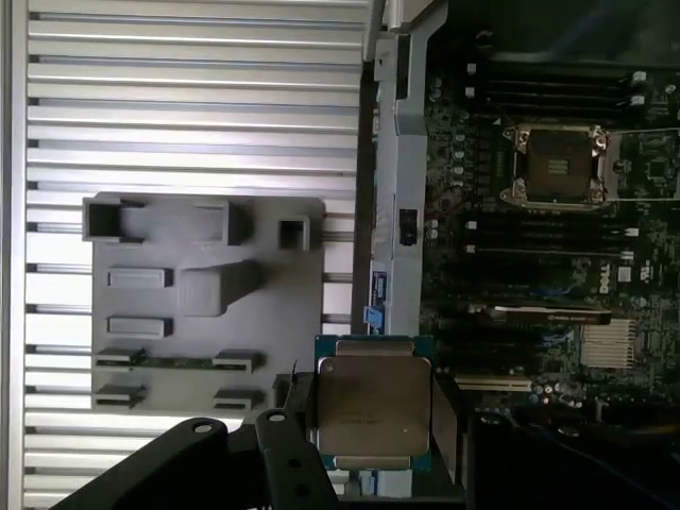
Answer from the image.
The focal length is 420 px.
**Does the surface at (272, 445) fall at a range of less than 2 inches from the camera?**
no

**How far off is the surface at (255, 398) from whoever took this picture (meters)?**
0.391 meters

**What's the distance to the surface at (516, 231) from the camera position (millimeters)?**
377 millimeters

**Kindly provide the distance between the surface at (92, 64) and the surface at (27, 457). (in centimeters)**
38.9 centimeters

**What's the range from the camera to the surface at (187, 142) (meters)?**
0.400 meters

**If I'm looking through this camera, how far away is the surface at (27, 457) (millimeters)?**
411 millimeters

